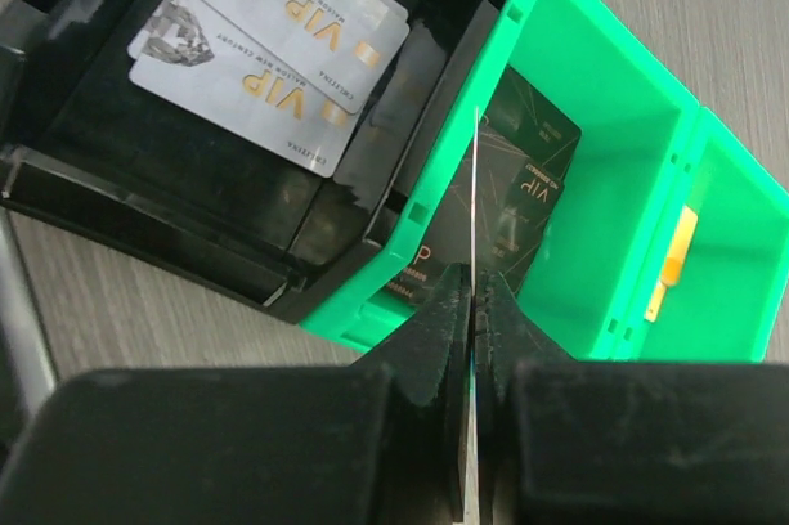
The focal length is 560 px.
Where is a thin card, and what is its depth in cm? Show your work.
Location: (204, 67)
Opposite edges: (225, 127), (265, 49)
Size in the image = sqrt((265 - 225)^2 + (127 - 49)^2) = 88 px
True size ≈ 3.7 cm
Depth = focal length * true size / size in the image = 560 * 3.7 / 88 = 23.5 cm
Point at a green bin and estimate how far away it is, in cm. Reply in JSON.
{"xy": [654, 146], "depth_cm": 27.7}
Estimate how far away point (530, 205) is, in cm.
30.9
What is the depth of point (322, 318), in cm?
21.9
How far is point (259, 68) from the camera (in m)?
0.232
